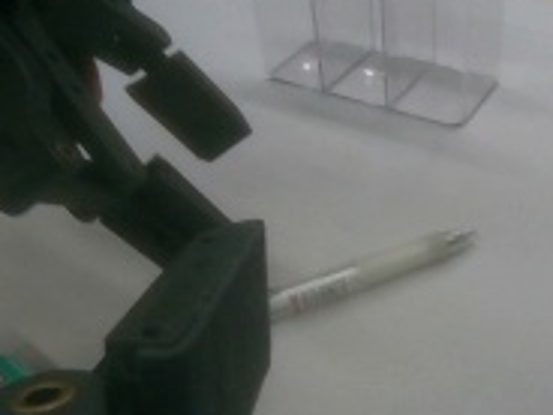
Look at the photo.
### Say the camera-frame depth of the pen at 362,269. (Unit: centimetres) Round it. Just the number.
26

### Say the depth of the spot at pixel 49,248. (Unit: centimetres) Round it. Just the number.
31

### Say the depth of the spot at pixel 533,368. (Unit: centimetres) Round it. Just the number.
22

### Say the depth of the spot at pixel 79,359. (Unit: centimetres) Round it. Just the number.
25

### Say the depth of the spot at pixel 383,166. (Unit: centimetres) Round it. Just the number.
32

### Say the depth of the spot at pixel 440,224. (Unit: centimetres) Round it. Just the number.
28

